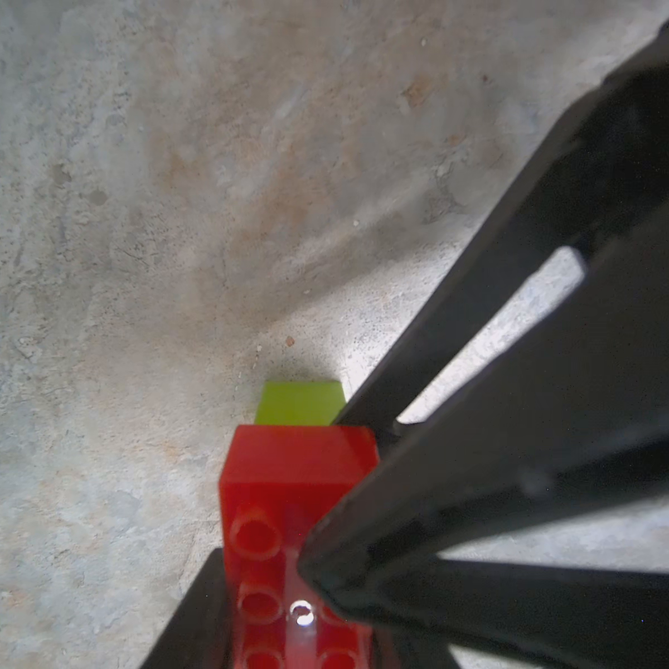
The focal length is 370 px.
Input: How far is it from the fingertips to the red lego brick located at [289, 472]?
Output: Estimated at 3.8 centimeters.
